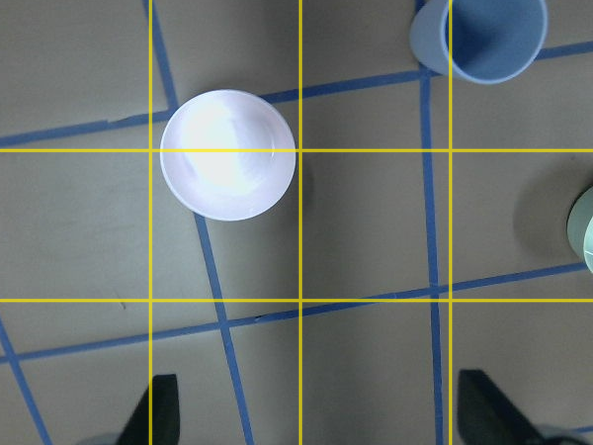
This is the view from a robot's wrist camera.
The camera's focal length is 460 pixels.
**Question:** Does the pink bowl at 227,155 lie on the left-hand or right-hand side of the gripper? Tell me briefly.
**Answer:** The answer is left.

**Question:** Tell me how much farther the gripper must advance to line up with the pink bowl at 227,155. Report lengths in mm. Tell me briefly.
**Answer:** About 302 mm, forward only.

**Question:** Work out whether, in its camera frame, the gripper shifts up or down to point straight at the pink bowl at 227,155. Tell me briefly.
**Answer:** I'd say up.

